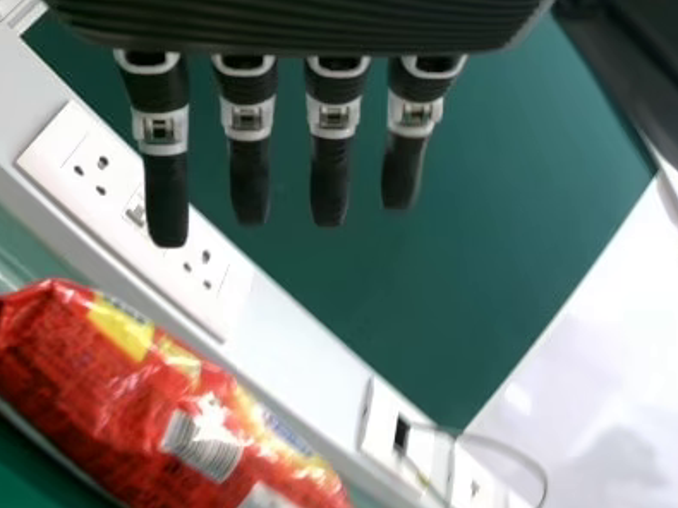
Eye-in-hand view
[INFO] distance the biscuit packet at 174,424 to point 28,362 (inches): 2.2
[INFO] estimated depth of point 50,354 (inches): 8.5
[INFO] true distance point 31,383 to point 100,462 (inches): 1.5
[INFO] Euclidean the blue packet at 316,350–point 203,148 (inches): Can't see any blue packet.
